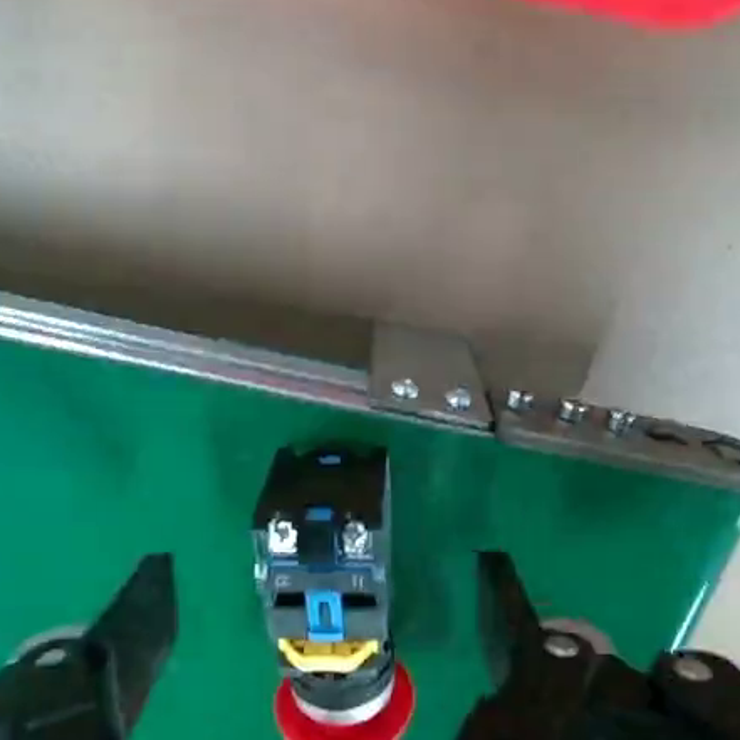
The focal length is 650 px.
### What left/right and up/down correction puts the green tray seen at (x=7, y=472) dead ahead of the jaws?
Left: 9.6 cm and up: 1.2 cm.

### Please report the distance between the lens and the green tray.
Around 18.7 cm.

